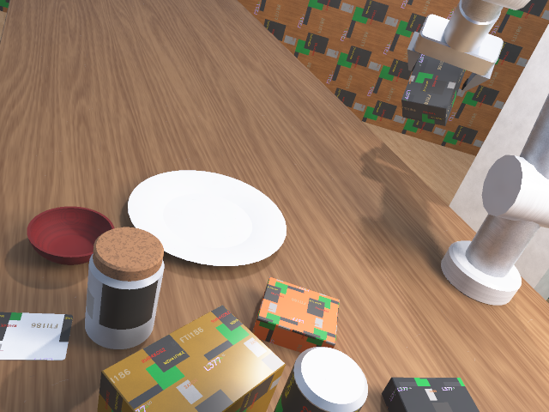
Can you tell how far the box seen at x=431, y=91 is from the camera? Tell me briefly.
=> Roughly 0.952 meters from the viewpoint.
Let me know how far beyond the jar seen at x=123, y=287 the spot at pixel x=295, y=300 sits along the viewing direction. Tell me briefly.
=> Close to 0.125 meters.
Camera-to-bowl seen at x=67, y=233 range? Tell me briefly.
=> 0.564 meters or so.
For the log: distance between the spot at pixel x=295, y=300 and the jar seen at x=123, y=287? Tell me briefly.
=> Around 0.199 meters, point to point.
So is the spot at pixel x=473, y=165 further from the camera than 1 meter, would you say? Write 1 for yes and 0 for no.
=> 1
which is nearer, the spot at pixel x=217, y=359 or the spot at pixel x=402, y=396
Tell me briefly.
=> the spot at pixel x=217, y=359
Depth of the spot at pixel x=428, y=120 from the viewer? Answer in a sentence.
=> The camera is 0.990 meters from the spot at pixel x=428, y=120.
